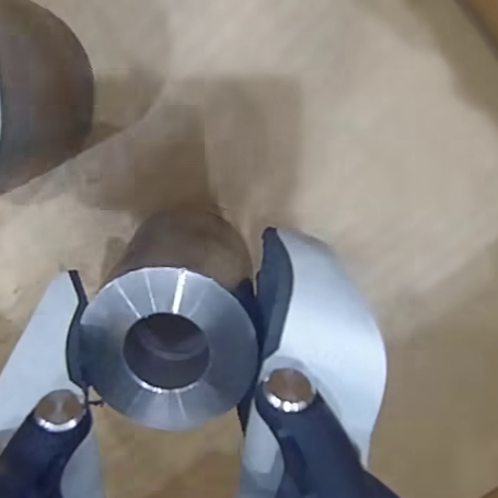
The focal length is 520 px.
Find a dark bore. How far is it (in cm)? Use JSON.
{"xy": [168, 351], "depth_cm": 11.2}
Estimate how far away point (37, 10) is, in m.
0.13
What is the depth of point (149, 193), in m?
0.16
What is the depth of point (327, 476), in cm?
7.6
